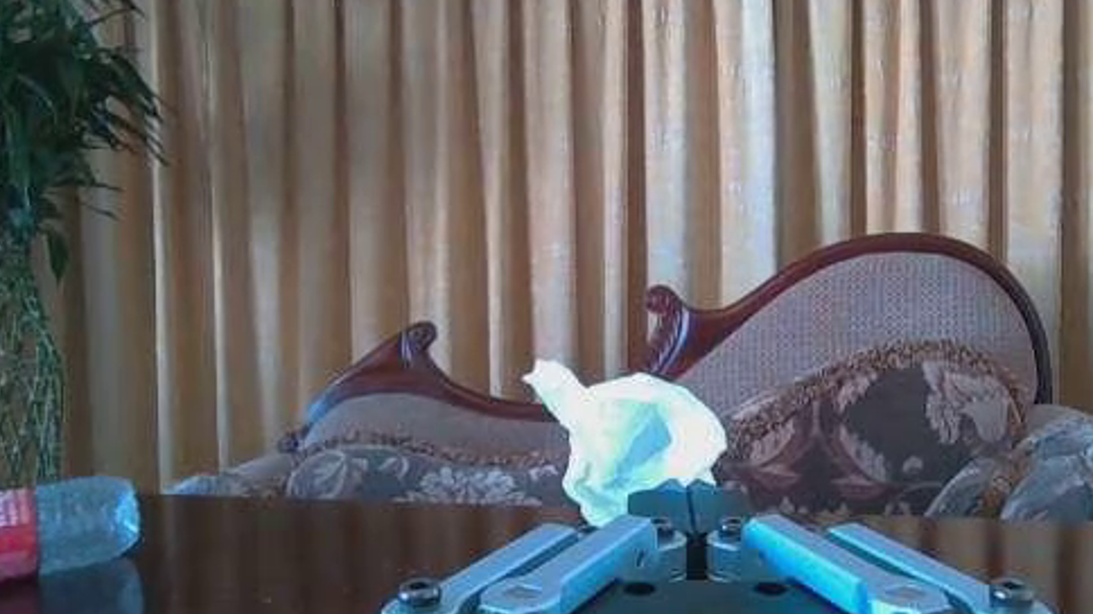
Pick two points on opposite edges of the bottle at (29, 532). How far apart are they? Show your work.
Actual size ≈ 5.6 cm
Endpoints: (21, 491), (37, 571)
Size in the image = √((37 - 21)² + (571 - 491)²) = 82 px
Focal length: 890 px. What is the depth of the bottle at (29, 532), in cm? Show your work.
Distance = focal length × actual size / size in the image = 890 × 5.6 / 82 = 60.8 cm
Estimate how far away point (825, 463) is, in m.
1.609
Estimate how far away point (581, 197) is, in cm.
250.5
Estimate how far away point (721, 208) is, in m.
2.446
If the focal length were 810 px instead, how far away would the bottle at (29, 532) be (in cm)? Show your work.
Distance = focal length × actual size / size in the image = 810 × 5.6 / 82 = 55.3 cm
